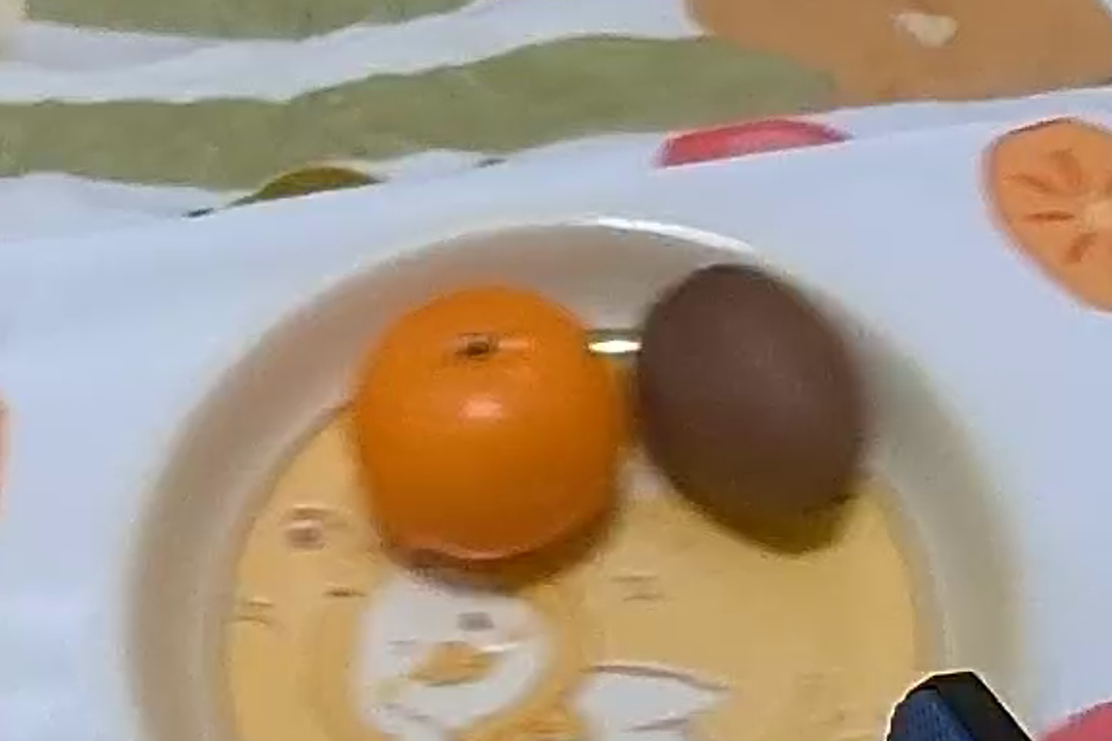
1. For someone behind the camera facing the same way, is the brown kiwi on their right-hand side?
yes
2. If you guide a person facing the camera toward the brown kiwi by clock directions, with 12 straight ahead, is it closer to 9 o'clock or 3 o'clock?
9 o'clock
